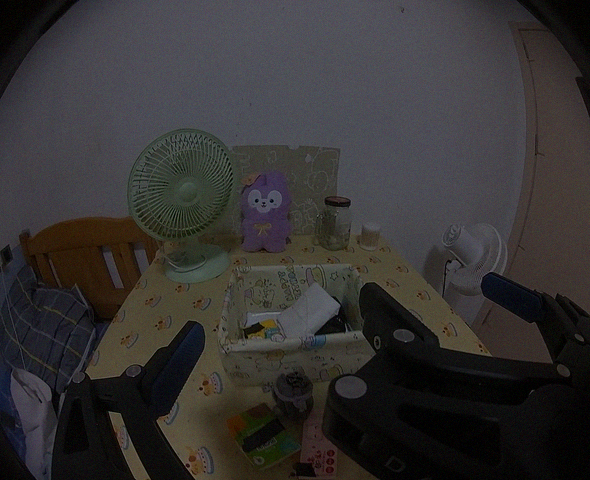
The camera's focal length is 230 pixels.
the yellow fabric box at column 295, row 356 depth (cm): 23.6
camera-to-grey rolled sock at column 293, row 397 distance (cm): 20.8
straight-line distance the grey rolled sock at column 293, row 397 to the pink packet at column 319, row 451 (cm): 7.5
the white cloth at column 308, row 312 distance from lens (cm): 32.3
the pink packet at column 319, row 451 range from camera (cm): 18.1
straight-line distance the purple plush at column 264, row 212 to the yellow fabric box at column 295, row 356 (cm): 41.9
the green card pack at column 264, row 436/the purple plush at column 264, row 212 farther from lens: purple plush
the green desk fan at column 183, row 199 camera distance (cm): 35.0
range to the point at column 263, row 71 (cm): 47.7
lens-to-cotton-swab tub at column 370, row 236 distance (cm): 63.6
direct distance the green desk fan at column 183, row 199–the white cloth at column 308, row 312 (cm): 28.1
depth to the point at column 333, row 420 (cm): 4.9
